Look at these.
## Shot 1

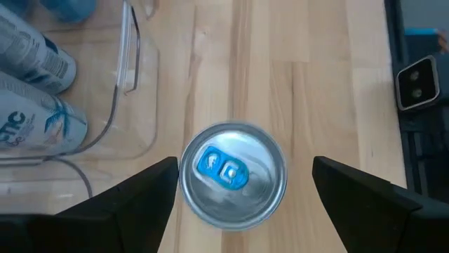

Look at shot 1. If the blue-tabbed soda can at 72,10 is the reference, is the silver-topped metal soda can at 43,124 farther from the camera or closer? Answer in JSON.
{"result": "closer"}
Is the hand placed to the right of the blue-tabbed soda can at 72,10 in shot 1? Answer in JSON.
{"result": true}
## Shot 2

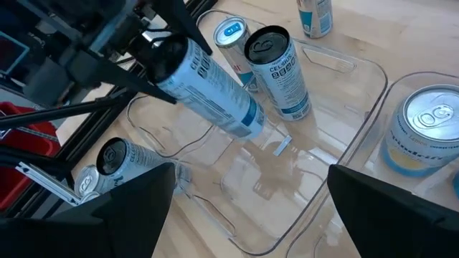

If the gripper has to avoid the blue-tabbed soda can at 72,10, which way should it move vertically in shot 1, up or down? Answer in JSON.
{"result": "down"}
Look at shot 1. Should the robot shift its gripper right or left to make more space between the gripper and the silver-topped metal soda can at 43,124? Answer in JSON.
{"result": "right"}
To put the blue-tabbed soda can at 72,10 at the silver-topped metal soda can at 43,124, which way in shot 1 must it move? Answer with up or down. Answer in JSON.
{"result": "down"}
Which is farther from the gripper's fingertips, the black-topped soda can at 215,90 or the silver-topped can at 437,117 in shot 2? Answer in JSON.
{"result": "silver-topped can"}
